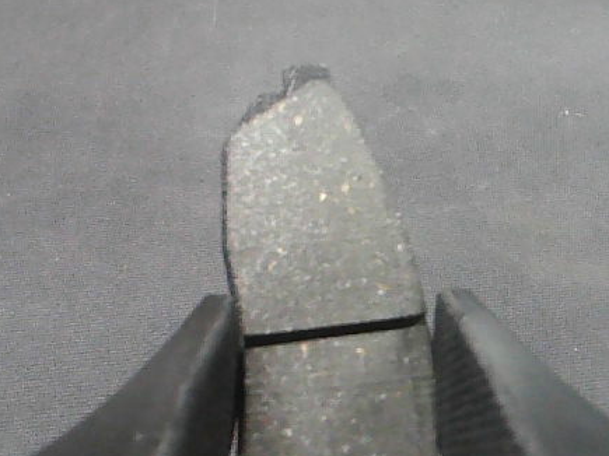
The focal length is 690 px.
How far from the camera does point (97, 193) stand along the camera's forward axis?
505 mm

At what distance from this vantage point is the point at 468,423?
3.96 inches

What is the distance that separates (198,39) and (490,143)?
0.916 ft

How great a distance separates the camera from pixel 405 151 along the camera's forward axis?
0.53m

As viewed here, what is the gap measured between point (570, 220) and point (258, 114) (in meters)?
0.40

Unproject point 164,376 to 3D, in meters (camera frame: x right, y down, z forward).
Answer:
(-0.019, 0.020, 0.096)

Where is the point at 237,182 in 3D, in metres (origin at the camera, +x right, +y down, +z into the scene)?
(-0.013, -0.009, 0.133)

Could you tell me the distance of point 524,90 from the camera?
1.889 ft

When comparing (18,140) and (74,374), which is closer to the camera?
(74,374)

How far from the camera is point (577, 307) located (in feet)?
1.46

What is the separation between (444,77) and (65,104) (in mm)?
317

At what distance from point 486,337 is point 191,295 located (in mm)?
364

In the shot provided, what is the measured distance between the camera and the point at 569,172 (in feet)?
1.69

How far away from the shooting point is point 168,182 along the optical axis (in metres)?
0.51

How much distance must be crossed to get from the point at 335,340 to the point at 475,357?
30 millimetres

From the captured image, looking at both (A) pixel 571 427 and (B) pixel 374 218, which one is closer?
(A) pixel 571 427

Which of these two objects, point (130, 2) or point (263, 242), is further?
point (130, 2)

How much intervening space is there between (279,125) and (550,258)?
374 millimetres

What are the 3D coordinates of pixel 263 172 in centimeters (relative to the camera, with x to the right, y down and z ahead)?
(-0.8, -1.1, 13.3)

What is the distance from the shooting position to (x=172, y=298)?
1.480 feet

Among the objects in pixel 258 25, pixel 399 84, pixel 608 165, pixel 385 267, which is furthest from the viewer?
pixel 258 25

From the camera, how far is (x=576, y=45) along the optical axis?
0.61 m

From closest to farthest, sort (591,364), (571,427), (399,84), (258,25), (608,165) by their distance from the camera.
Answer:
(571,427) < (591,364) < (608,165) < (399,84) < (258,25)
